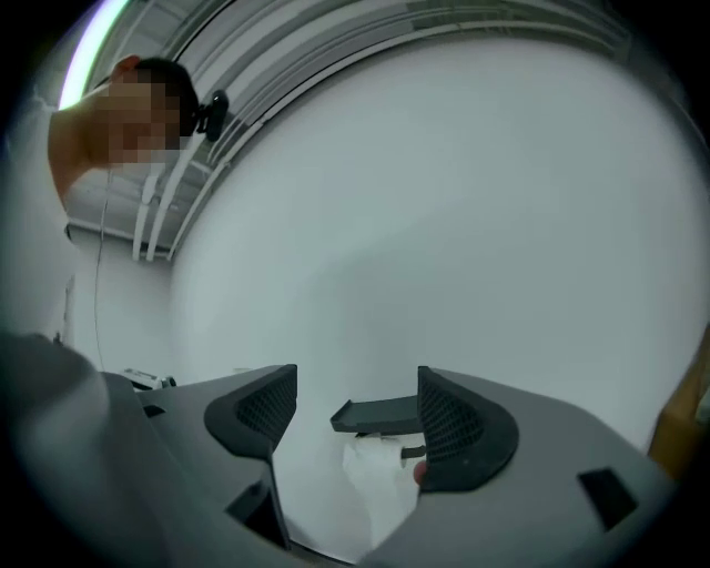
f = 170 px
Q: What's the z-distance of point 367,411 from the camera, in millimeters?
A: Roughly 275 millimeters.
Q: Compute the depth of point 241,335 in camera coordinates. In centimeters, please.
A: About 53.3 centimeters from the camera.
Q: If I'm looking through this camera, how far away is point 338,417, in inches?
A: Somewhere near 10.8 inches.
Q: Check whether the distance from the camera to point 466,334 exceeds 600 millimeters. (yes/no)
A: No.
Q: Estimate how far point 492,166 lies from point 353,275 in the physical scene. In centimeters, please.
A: About 40.8 centimeters apart.
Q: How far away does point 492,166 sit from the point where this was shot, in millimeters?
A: It's about 267 millimeters away.
